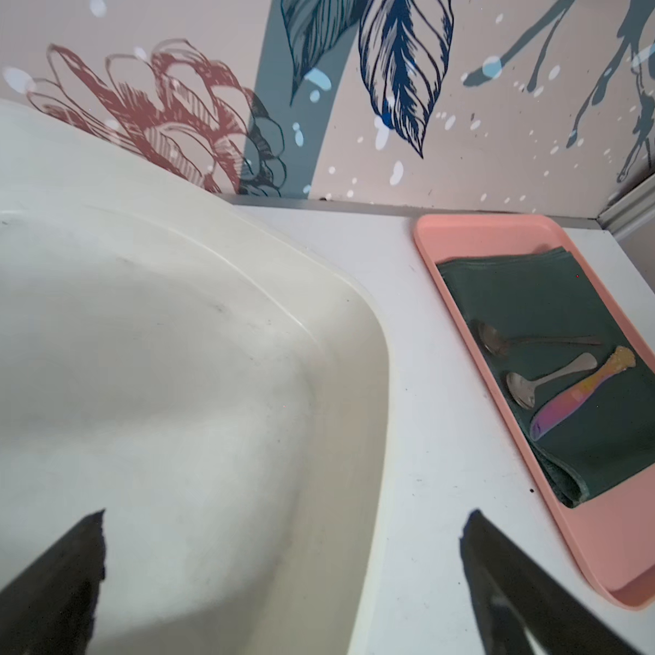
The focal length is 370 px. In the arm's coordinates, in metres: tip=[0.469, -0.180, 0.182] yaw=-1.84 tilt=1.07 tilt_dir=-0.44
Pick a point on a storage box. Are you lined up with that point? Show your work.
Storage box: pixel (49, 271)
Where the gripper would land if it went straight down: (205, 556)
Gap right in the image ~ -0.140 m
Gap up in the image ~ 0.176 m
Image right, in the arm's axes = (cos(yaw), sin(yaw)) = (cos(-1.84), sin(-1.84)) = (-0.266, -0.964)
Image up, in the arm's axes = (-sin(yaw), cos(yaw)) = (0.964, -0.266)
Move = gap right * image right + gap up * image up = -0.140 * (-0.266, -0.964) + 0.176 * (0.964, -0.266) = (0.207, 0.088) m
New position = tip + move = (0.469, -0.180) + (0.207, 0.088) = (0.676, -0.092) m
Distance to move = sqrt(0.207**2 + 0.088**2) = 0.225 m
Lined up (within 0.02 m)? 0.225 >= 0.02, so no
